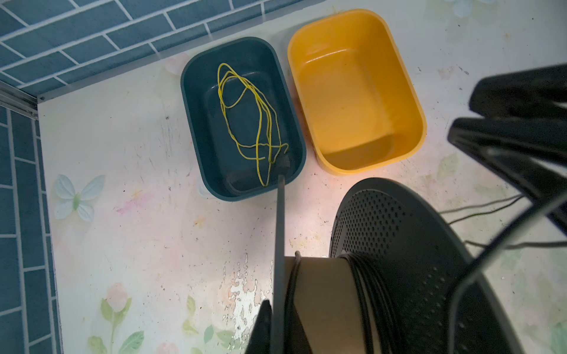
<question>Find the depth of the spot at (449, 193). Answer in centimetres. Roughly is fine. Spell it out.</question>
<answer>Thirty-three centimetres.</answer>
<question>How far is the spot at (449, 193) located from the spot at (123, 153)? Answer in centimetres. Roughly is fine. Spell it out.</question>
<answer>Sixty centimetres.</answer>
<question>What's the distance between the spot at (240, 145) and the spot at (53, 275)? Answer in centimetres. Roughly is fine. Spell it out.</question>
<answer>Forty-seven centimetres.</answer>
<question>Tell me how far into the scene the spot at (240, 145) sits, measured from the camera. Answer in centimetres. Roughly is fine. Spell it out.</question>
<answer>Thirty-seven centimetres.</answer>
<question>Report the depth value at the spot at (138, 242). Answer in centimetres. Roughly is fine. Spell it out.</question>
<answer>Thirty-seven centimetres.</answer>
<question>Depth estimate for the spot at (123, 153), please. Answer in centimetres. Roughly is fine. Spell it out.</question>
<answer>Thirty-nine centimetres.</answer>
